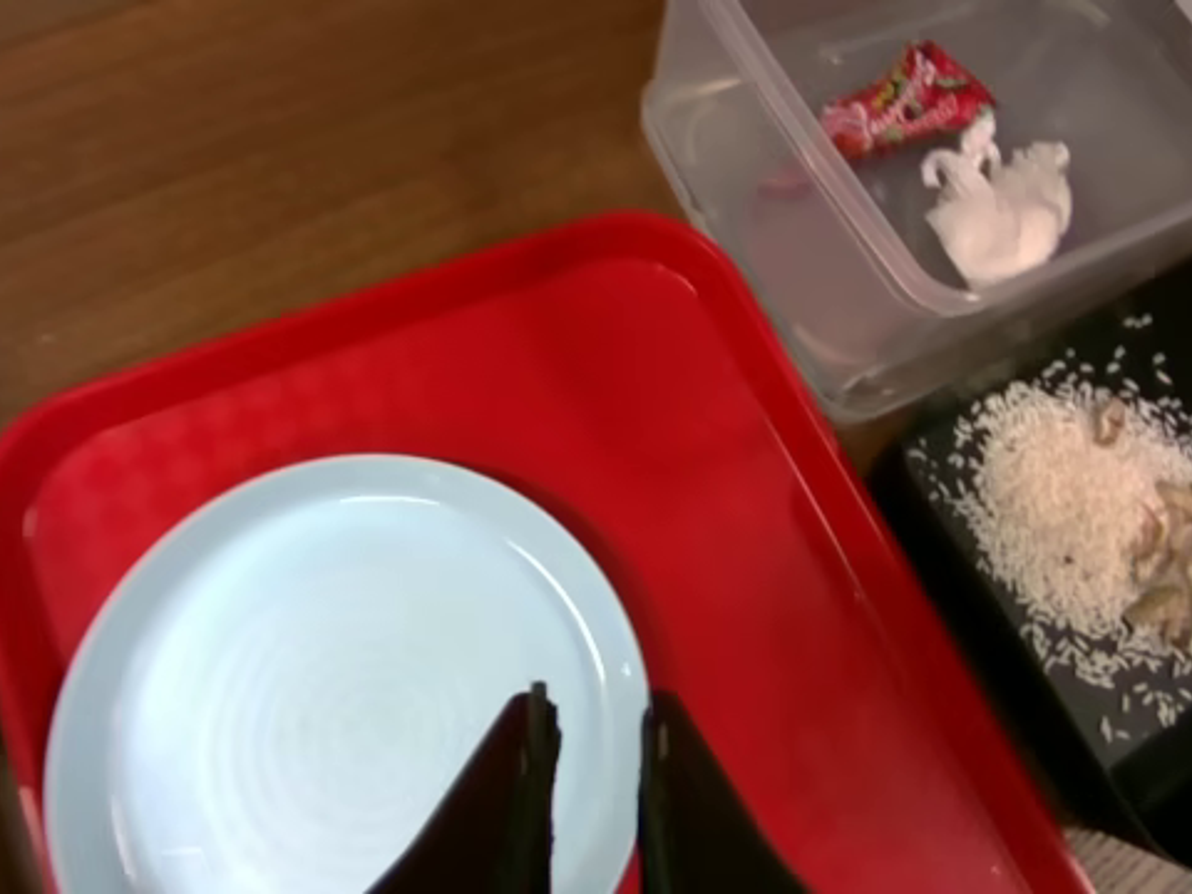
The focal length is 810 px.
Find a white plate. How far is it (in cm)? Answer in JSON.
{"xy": [319, 636], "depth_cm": 27.4}
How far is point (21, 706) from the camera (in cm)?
24.8
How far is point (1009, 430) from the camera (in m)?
0.35
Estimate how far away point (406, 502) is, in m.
0.29
